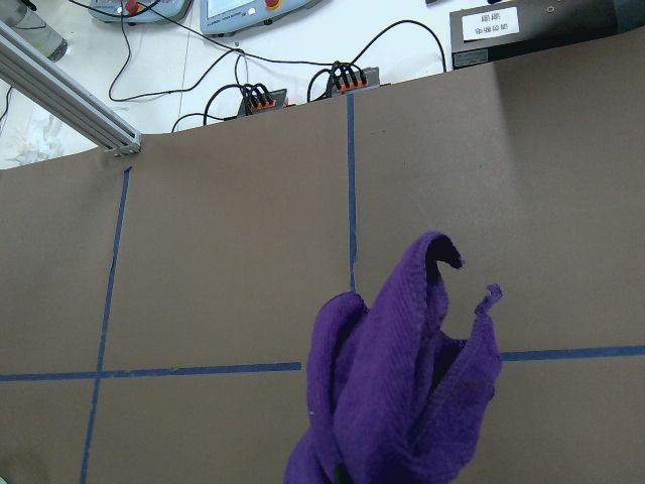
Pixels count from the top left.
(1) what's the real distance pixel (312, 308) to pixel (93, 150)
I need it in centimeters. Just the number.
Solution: 53.6
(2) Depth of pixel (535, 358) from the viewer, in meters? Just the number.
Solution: 0.514
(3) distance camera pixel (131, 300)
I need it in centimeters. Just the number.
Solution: 71.5
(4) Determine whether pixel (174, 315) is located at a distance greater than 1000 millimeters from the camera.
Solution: No
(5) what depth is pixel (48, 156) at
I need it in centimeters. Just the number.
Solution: 104.8
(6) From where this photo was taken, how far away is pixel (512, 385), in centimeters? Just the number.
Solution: 51.3
